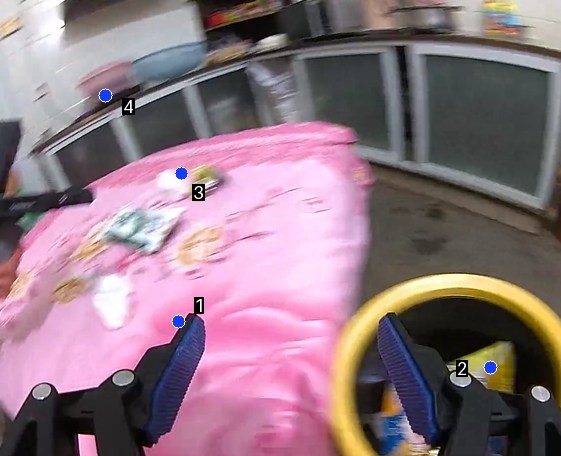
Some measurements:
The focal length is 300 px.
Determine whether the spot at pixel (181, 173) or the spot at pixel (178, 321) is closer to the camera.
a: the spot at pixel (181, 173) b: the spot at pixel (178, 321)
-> b
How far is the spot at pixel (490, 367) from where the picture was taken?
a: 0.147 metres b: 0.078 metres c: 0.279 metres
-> c
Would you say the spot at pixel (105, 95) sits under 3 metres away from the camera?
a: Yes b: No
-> a
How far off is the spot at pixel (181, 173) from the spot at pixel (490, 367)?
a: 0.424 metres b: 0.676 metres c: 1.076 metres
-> b
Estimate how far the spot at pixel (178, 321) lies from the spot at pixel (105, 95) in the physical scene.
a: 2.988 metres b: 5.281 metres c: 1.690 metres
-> c
